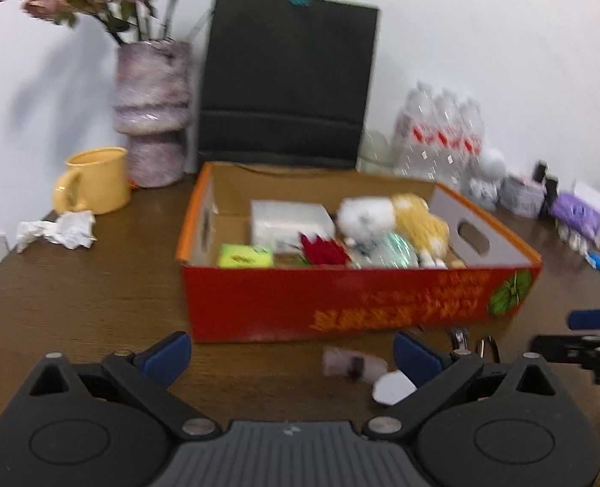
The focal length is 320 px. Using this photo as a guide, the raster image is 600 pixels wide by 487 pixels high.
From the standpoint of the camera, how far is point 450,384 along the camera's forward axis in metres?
0.072

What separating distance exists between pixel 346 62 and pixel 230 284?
1.298 feet

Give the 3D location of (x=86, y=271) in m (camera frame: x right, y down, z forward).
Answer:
(-0.221, 0.027, 0.275)

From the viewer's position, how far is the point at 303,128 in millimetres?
468

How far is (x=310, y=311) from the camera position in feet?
0.711

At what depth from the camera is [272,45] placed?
40.3 cm

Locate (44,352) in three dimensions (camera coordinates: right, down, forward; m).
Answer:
(-0.202, 0.084, 0.179)

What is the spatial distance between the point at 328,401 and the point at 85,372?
0.523 ft

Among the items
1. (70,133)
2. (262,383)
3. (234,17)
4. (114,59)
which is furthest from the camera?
(70,133)

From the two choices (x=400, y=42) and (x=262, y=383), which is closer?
(x=262, y=383)

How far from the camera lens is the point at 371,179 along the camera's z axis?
42.2cm

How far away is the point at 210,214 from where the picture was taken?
34.0 centimetres

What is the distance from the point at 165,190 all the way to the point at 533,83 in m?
0.872

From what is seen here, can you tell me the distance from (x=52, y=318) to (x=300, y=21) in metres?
0.487

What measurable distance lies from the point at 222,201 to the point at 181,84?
0.688 feet

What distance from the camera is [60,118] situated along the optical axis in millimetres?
480

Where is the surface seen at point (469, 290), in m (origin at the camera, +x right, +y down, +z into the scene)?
(0.144, 0.039, 0.241)

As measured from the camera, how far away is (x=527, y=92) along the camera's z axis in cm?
57.6

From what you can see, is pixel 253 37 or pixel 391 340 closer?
pixel 391 340

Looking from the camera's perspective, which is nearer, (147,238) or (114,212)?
(147,238)

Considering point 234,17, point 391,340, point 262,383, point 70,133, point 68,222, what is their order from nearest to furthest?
point 262,383
point 391,340
point 68,222
point 234,17
point 70,133

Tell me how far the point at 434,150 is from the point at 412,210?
11.52 inches

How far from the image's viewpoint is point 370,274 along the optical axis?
0.680ft
